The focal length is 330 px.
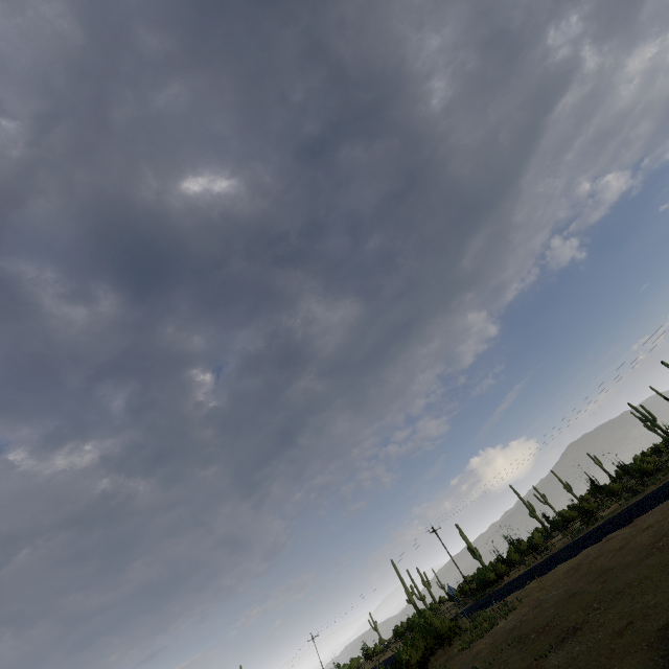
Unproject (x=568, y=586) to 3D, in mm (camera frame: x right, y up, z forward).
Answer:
(11688, -12629, 16734)

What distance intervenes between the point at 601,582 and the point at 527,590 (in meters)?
10.6

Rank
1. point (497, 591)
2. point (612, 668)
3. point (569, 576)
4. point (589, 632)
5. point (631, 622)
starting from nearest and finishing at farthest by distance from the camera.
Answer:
point (612, 668), point (631, 622), point (589, 632), point (569, 576), point (497, 591)

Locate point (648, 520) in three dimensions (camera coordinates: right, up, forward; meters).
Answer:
(16.52, -9.76, 17.59)

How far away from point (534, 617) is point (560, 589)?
8.02ft

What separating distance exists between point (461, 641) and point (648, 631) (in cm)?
1545

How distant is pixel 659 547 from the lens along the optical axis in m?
13.1

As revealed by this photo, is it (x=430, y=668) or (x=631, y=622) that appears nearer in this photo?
(x=631, y=622)

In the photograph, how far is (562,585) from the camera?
688 inches

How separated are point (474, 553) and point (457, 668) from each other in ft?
152

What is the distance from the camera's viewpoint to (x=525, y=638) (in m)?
14.4

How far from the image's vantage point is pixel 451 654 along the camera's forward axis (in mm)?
20109

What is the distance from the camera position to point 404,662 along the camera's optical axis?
21.1 metres

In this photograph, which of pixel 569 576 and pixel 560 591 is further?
pixel 569 576

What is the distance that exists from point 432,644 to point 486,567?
34.4m

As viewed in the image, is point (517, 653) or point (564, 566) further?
point (564, 566)

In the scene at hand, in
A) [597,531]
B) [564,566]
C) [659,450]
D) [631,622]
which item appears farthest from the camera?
[659,450]

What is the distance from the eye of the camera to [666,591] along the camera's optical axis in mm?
9570

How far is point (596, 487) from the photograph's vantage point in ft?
185

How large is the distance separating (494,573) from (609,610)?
31935 millimetres

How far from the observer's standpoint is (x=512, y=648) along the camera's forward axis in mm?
14234

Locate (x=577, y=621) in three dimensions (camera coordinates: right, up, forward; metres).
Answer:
(8.71, -10.29, 11.99)

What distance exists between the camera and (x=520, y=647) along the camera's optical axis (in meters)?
13.8
